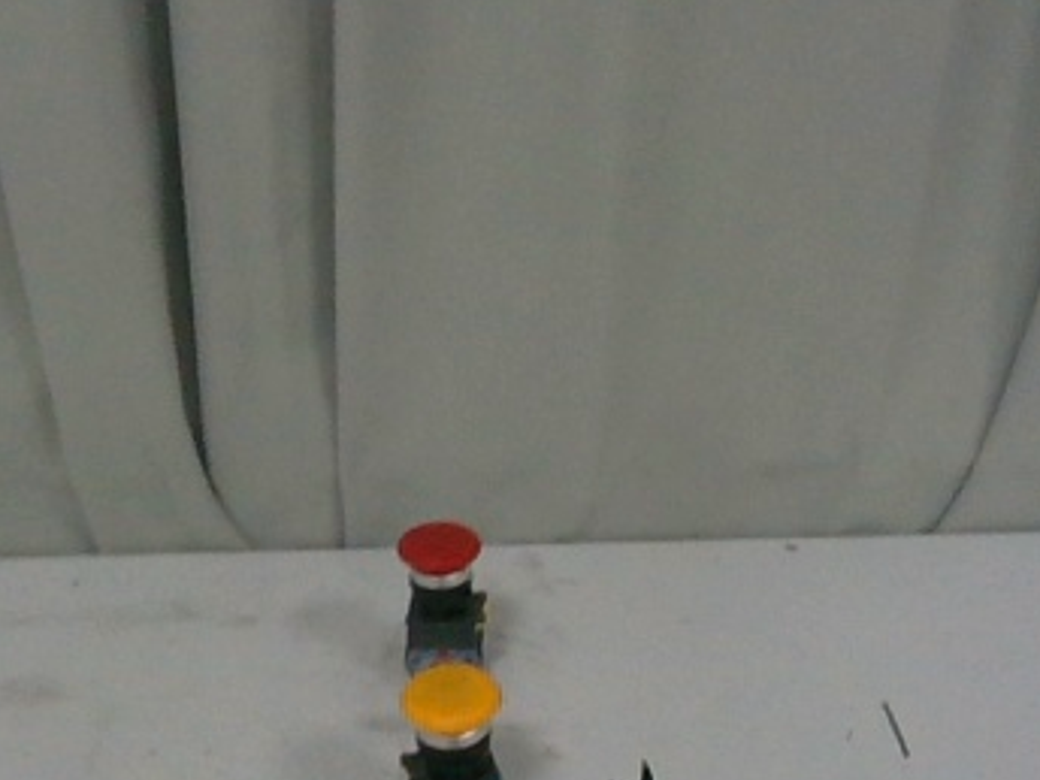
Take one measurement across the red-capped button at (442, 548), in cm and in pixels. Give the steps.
Real size: about 3.7 cm
Opposite edges: (397, 548), (479, 548)
Apparent size = 479 - 397 = 82 px
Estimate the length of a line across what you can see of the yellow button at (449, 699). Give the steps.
Real size: about 3.6 cm
Opposite edges: (403, 699), (500, 699)
Apparent size = 500 - 403 = 97 px
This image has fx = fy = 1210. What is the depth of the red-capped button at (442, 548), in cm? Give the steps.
Distance from the camera = focal length * real size / apparent size = 1210 * 3.7 / 82 = 54.6 cm
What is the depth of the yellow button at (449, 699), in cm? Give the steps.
Distance from the camera = focal length * real size / apparent size = 1210 * 3.6 / 97 = 44.9 cm
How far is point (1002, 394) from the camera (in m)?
0.61
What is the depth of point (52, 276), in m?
0.57
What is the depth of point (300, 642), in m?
0.62
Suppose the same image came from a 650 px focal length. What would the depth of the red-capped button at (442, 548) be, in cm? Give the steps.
Distance from the camera = focal length * real size / apparent size = 650 * 3.7 / 82 = 29.3 cm
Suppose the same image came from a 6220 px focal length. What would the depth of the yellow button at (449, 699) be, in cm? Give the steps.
Distance from the camera = focal length * real size / apparent size = 6220 * 3.6 / 97 = 230.8 cm
